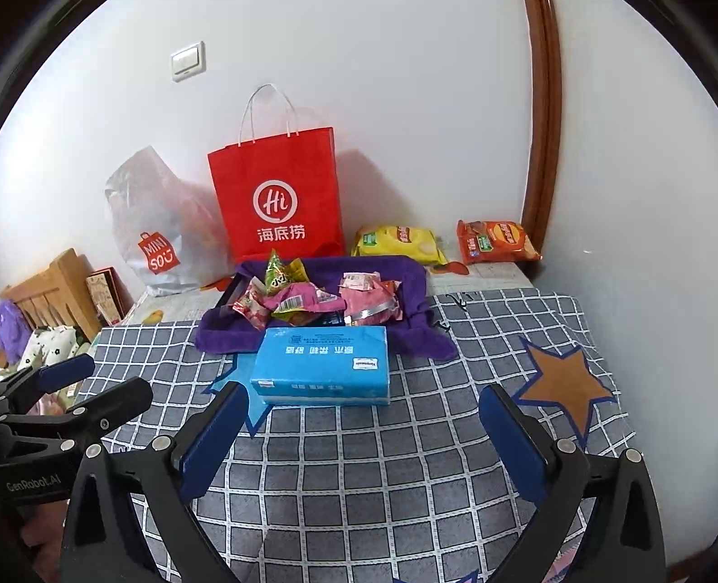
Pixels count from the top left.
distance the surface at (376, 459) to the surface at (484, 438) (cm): 12.2
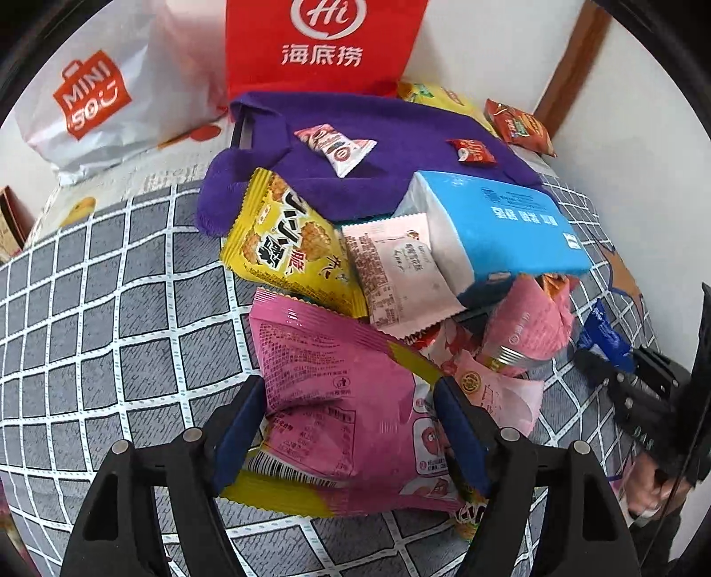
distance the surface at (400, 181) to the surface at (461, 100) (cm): 35.9
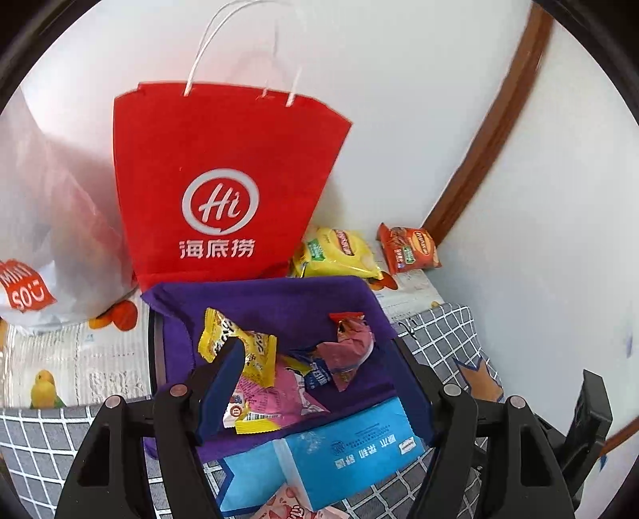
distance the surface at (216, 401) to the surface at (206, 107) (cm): 20.9
